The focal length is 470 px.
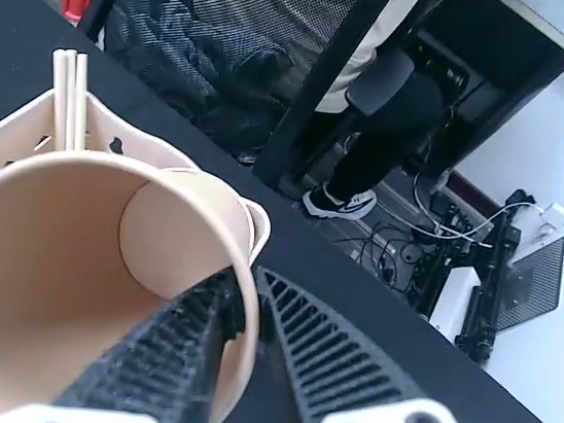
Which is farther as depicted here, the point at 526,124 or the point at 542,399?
the point at 526,124

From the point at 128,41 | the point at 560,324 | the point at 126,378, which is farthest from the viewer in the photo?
the point at 560,324

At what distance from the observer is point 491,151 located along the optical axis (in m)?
1.394

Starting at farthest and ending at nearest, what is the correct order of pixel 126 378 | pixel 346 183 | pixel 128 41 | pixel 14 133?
pixel 346 183 → pixel 128 41 → pixel 14 133 → pixel 126 378

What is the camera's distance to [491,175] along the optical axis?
4.600 ft

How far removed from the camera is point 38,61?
0.459m

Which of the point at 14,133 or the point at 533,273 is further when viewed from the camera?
the point at 533,273

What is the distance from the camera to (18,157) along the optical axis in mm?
251

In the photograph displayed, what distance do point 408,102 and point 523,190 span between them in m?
0.559

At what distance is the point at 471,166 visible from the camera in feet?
4.714

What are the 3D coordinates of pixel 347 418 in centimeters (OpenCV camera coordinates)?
(1.1, 3.4, 7.9)

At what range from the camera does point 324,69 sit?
2.052 ft

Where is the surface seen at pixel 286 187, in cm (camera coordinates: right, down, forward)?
(1.2, -6.3, 123.1)

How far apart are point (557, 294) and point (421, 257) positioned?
40.4 centimetres

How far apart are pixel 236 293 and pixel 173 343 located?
25 mm

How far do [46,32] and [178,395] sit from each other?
50.4 cm

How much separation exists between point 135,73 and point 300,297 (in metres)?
0.722

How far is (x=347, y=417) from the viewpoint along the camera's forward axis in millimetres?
79

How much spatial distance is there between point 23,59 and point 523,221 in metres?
1.177

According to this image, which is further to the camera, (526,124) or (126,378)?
(526,124)

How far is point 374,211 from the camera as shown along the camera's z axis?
136.4 centimetres

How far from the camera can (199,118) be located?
29.33 inches

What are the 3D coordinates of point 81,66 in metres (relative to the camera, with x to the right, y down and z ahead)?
(-0.109, -0.079, 0.252)
